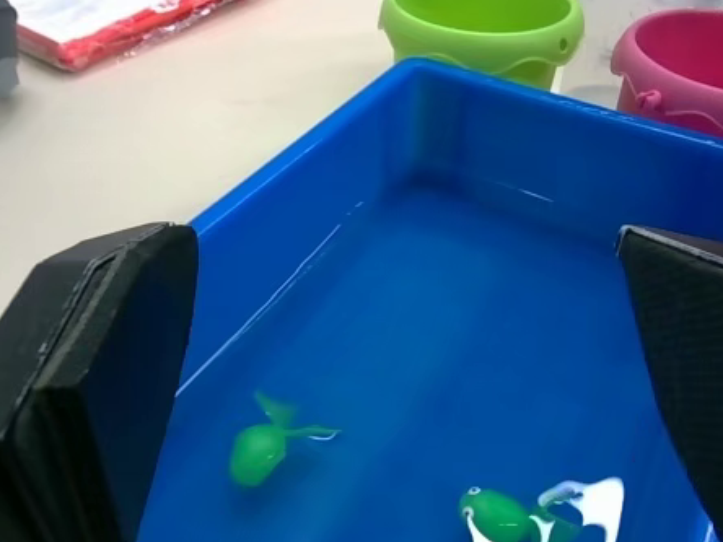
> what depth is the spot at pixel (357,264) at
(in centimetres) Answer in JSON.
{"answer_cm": 29.7}
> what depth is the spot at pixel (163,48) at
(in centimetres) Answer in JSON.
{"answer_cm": 52.4}
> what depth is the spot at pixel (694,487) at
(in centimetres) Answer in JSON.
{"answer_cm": 7.7}
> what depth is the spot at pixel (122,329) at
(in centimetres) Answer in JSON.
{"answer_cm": 6.5}
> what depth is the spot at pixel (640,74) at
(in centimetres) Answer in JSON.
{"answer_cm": 28.6}
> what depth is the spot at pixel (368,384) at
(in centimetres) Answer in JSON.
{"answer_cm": 24.4}
